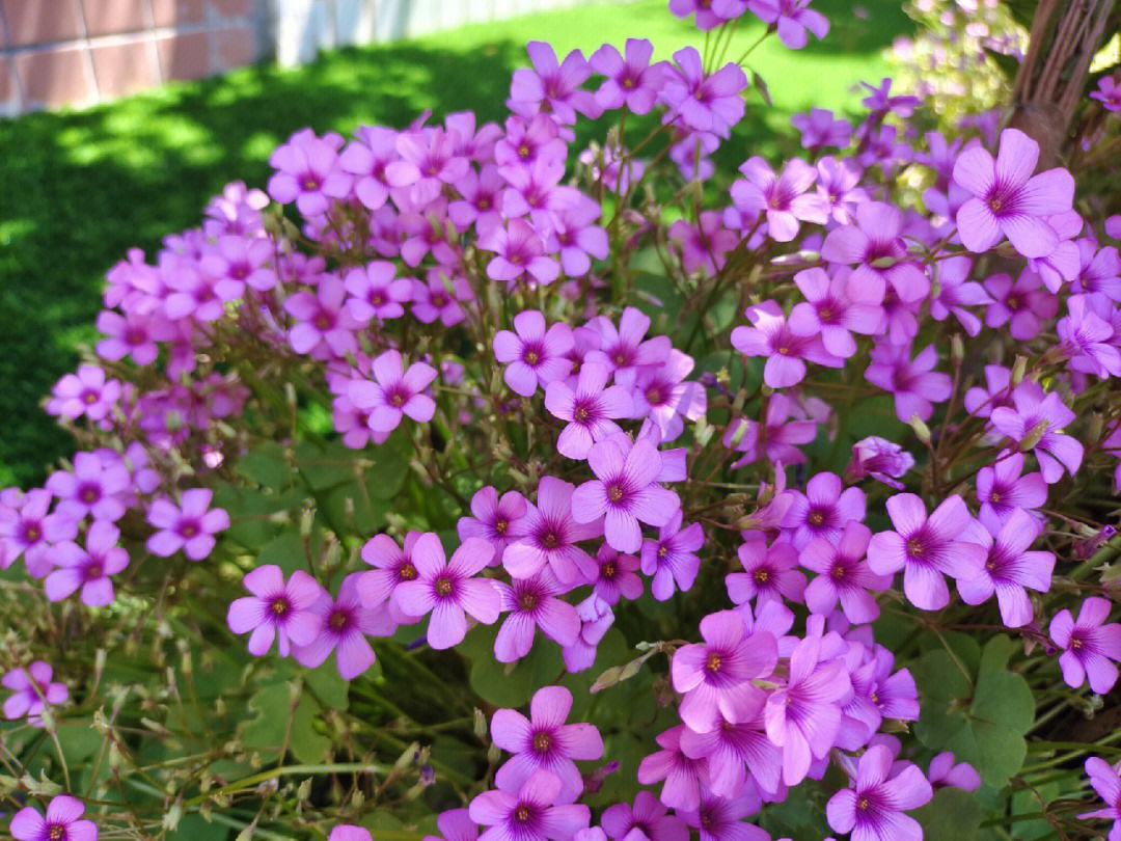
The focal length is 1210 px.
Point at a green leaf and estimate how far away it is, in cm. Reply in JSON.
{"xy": [307, 732], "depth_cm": 24.2}
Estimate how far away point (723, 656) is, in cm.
19.3
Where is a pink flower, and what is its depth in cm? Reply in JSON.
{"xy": [1010, 196], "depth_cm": 22.1}
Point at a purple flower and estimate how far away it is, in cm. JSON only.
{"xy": [807, 709], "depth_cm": 18.7}
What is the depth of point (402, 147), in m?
0.248
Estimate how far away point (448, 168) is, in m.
0.252
